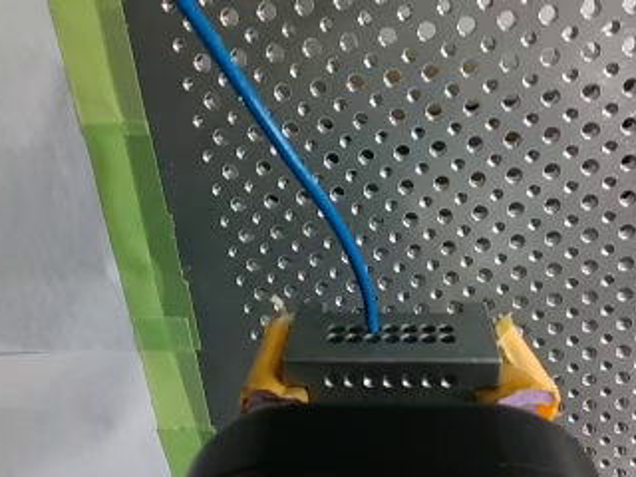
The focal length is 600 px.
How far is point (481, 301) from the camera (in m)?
0.368
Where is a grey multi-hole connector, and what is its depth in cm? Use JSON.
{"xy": [430, 360], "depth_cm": 11.0}
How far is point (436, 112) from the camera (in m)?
0.325
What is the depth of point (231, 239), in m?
0.364
